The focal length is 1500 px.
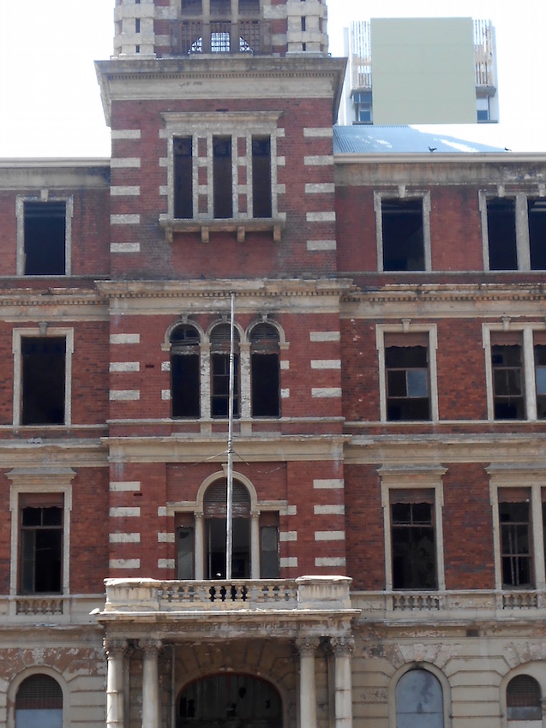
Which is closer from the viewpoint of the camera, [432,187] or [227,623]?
[227,623]

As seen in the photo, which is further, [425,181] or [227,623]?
[425,181]

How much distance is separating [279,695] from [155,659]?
4.19 metres

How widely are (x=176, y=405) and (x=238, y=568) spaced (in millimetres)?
4453

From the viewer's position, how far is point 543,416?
130ft

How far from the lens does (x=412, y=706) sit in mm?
37740

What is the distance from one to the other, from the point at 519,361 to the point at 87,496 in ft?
39.1

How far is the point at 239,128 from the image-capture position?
39.3m

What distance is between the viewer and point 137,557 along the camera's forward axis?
37370 millimetres

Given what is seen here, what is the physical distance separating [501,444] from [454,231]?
5848 millimetres

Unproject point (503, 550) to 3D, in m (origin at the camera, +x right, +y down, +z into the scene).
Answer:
(5.95, 4.81, 38.92)

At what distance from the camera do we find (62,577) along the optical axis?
1513 inches

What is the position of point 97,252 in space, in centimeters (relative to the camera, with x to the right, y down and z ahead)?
(-470, -299, 3986)

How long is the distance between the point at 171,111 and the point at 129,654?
1418cm

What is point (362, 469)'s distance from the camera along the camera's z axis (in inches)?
1529

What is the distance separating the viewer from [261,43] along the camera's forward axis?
40119 mm

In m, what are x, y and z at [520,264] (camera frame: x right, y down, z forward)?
(6.63, -2.68, 40.22)

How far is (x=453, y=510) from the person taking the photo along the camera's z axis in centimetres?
3883

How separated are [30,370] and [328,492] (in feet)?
28.3

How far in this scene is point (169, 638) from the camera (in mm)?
34270
